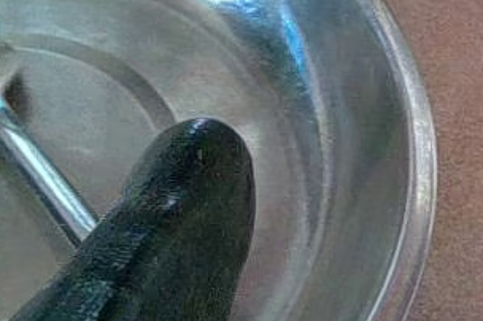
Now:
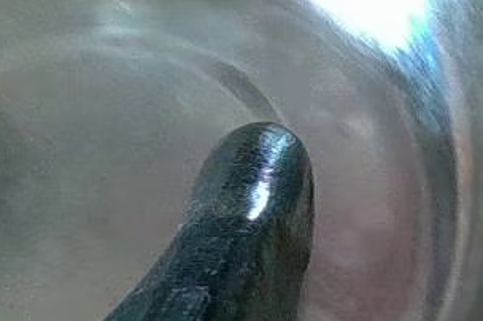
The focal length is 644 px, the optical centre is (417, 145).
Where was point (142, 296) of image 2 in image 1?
on the gripper
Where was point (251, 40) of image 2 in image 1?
moved
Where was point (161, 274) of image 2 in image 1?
on the gripper
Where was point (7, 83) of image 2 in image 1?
out of view
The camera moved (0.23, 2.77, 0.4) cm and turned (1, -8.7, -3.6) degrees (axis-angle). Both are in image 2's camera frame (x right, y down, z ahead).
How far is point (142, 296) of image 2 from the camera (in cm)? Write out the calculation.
In image 1: it moves with the camera, so can't triangulate
Depth: about 6.4 cm
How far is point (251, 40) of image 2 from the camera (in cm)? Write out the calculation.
In image 1: it moved, so can't triangulate
Depth: about 15.2 cm
